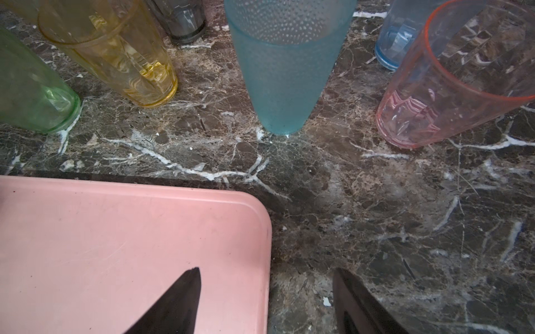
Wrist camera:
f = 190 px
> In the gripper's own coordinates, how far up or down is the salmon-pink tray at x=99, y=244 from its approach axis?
down 5.6 cm
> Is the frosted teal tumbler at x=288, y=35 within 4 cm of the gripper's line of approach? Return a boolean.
false
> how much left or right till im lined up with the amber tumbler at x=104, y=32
left 12.1 cm
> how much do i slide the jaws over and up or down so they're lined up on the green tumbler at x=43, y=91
left 23.2 cm and up 7.1 cm
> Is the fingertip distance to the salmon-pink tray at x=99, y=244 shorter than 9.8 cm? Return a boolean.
false
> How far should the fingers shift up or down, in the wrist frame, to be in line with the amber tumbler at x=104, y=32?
up 11.3 cm
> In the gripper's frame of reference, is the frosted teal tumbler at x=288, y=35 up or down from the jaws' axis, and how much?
up 10.4 cm
